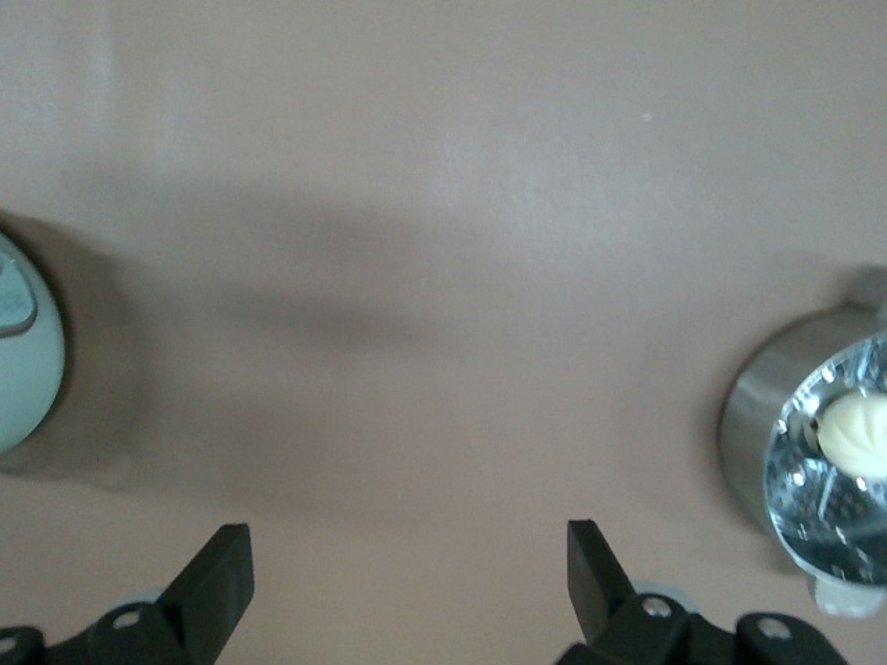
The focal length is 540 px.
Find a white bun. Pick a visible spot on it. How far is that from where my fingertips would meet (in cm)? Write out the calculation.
Where the fingertips would meet: at (411, 529), depth ≈ 16.4 cm
White bun: at (859, 430), depth ≈ 46.1 cm
Forward = object depth - fingertip depth = 46.1 - 16.4 = 29.7 cm
Right of the fingertips ≈ 36.9 cm
Down from the fingertips ≈ 2.3 cm
Distance = √(forward² + right² + down²) = √(29.7² + 36.9² + 2.3²) = 47.4 cm
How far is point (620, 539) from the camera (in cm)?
53.7
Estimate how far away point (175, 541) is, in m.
0.55
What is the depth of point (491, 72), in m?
0.44
